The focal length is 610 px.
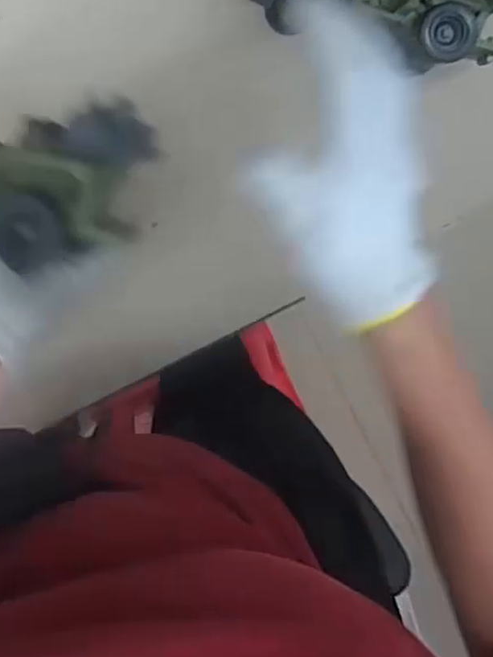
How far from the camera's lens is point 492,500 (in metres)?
0.365

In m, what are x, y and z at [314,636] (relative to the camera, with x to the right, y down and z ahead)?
(0.022, 0.111, 0.258)

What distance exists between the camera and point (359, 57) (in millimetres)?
307

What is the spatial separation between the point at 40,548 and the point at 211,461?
121 millimetres

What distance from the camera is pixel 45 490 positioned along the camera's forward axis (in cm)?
37.1

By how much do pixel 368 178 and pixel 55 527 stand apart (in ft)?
0.850

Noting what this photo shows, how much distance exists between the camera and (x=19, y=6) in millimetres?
481

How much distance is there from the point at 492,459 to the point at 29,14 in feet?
1.604

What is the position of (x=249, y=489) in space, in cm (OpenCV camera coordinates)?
(-0.1, 9.7, 41.1)

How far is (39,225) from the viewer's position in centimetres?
31.1

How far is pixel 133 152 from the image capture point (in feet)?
1.106

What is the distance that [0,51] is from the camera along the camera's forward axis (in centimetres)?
49.1

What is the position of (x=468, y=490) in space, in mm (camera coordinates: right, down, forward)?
(115, 82, 369)

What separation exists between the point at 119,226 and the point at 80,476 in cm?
15.6

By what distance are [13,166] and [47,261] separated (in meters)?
0.058

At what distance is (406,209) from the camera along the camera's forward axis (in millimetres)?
333

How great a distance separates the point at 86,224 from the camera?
327 mm
